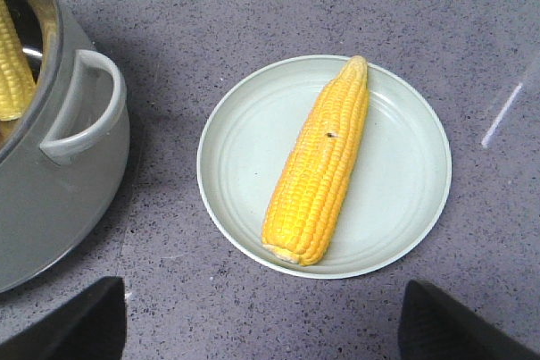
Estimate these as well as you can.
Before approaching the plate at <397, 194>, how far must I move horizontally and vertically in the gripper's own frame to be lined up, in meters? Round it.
right 0.10, down 0.05

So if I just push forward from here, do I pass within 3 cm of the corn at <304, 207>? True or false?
false

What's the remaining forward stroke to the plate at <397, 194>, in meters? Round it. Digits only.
0.23

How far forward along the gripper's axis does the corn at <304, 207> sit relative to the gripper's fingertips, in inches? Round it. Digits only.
7

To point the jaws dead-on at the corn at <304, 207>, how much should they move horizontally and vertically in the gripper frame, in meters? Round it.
right 0.03, down 0.04

